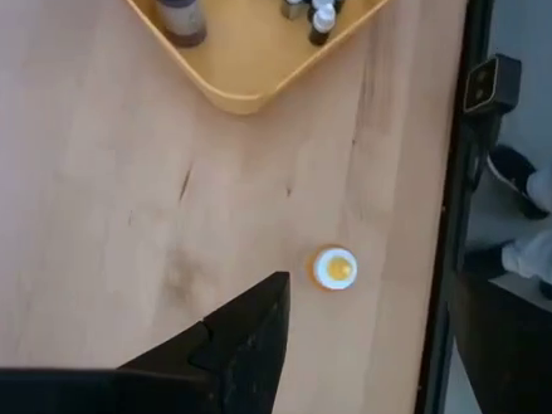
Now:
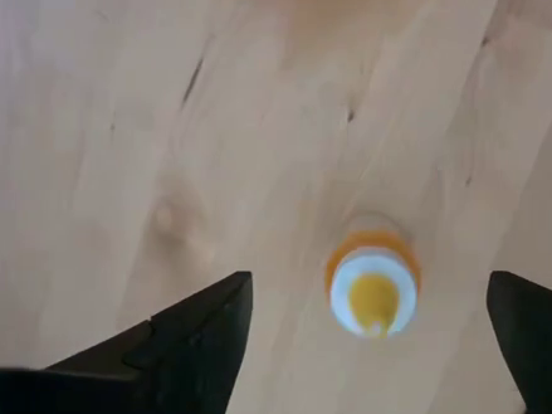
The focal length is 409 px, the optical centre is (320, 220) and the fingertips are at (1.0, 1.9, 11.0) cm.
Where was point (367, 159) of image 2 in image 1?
[303, 214]
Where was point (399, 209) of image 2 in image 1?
[327, 239]
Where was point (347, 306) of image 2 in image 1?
[327, 275]
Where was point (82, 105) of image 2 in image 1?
[104, 208]
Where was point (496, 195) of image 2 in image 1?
[377, 223]
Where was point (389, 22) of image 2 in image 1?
[299, 136]
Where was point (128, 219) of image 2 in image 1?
[147, 281]
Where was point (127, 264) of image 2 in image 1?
[149, 313]
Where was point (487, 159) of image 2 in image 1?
[368, 204]
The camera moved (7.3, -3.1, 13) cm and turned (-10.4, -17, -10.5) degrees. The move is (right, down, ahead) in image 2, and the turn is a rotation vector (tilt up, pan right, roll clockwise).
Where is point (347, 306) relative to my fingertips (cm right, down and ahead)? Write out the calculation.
Same point in image 1: (327, 275)
Lens distortion: small
With the camera's turn undone = (327, 275) rotated by (10.4, 17, 10.5) degrees = (448, 213)
Parallax in x = 448 - 347 = 101 px
Pixels from centre = 448 - 320 = 128 px
Depth = (focal length * move right - pixels from centre * move ahead) / parallax = (409 * 7.3 - 128 * 13) / 101 = (2985.7 - 1664) / 101 = 1321.7 / 101 = 13.1 cm
Right of the camera = (x - centre x) * depth / focal length = (347 - 320) * 13.1 / 409 = 0.9 cm
Down from the camera = (y - centre y) * depth / focal length = (306 - 220) * 13.1 / 409 = 2.8 cm
From the fingertips = (right, down, depth) - fingertips = (0.9, 2.8, 13.1) - (1.0, 1.9, 11.0) = (-0.1, 0.9, 2.1) cm
Between the fingers? no
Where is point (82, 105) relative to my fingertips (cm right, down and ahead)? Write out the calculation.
Same point in image 1: (104, 208)
Lens distortion: small
With the camera's turn undone = (104, 208) rotated by (10.4, 17, 10.5) degrees = (249, 111)
Parallax in x = 249 - 82 = 167 px
Pixels from centre = 249 - 320 = -71 px
Depth = (focal length * move right - pixels from centre * move ahead) / parallax = (409 * 7.3 - (-71) * 13) / 167 = (2985.7 - (-923)) / 167 = 3908.7 / 167 = 23.4 cm
Right of the camera: about -13.8 cm
Down from the camera: about -6.7 cm
From the fingertips = (right, down, depth) - fingertips = (-13.8, -6.7, 23.4) - (1.0, 1.9, 11.0) = (-14.8, -8.6, 12.4) cm
Between the fingers? no
